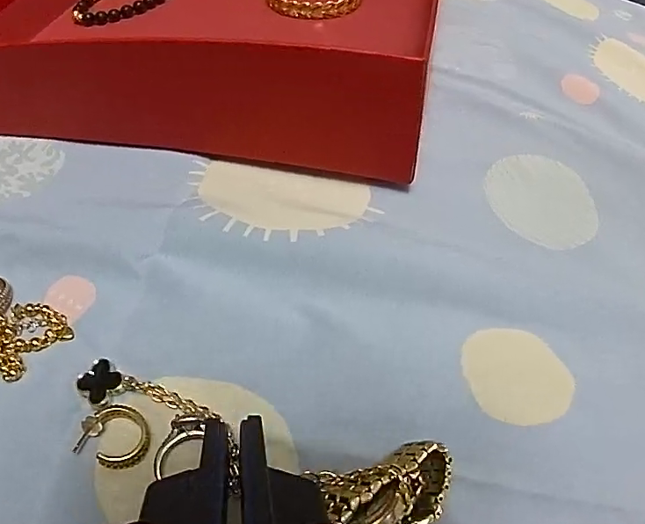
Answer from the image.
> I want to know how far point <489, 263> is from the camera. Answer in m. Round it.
About 0.17 m
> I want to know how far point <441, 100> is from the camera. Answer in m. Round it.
About 0.22 m
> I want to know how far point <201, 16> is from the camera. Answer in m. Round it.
About 0.28 m
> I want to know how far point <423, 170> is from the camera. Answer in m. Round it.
About 0.20 m
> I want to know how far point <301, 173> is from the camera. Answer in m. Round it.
About 0.19 m
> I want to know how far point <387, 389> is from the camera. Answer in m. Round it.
About 0.14 m
